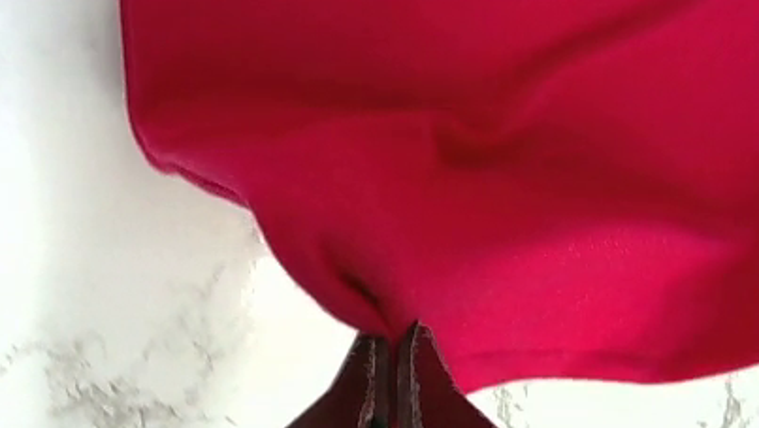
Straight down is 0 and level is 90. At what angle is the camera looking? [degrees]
~34°
